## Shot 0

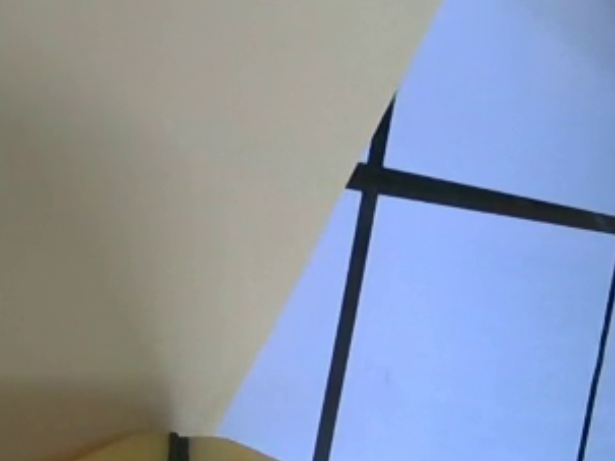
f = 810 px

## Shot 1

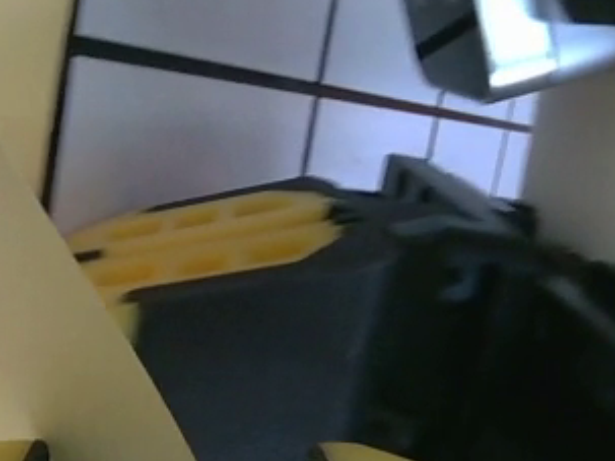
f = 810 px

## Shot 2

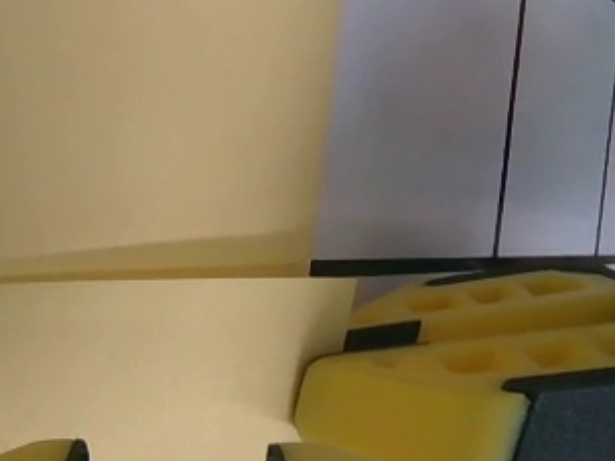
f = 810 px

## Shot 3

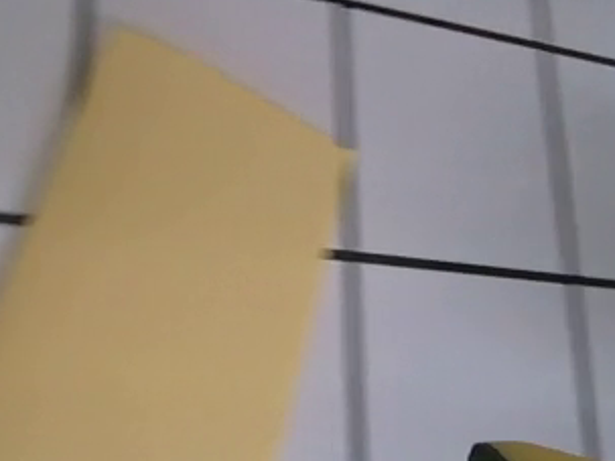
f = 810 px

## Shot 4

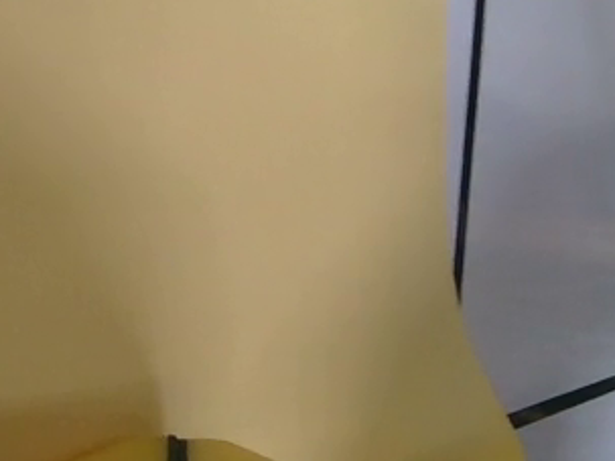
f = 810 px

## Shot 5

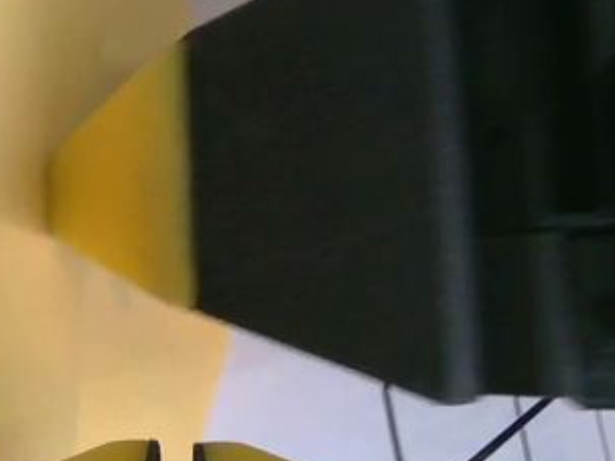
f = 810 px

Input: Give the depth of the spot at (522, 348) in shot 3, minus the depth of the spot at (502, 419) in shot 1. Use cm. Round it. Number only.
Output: 19
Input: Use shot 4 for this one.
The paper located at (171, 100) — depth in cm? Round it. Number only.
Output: 9
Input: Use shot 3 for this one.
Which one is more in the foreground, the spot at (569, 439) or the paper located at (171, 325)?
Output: paper located at (171, 325)
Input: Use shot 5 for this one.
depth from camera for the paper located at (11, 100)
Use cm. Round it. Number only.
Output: 14
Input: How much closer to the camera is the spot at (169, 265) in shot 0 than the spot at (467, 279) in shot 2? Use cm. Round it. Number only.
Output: 10
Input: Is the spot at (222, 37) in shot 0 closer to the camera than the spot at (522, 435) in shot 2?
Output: Yes
